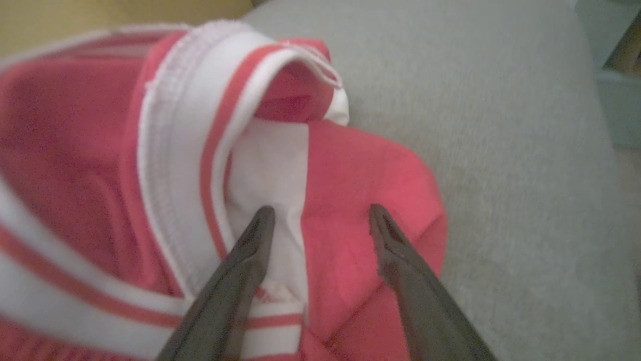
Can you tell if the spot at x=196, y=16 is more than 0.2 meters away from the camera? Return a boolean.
true

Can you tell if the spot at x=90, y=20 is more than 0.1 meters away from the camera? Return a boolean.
true

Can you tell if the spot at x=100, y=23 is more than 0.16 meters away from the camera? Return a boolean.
true

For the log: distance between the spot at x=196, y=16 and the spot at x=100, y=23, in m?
0.158 meters

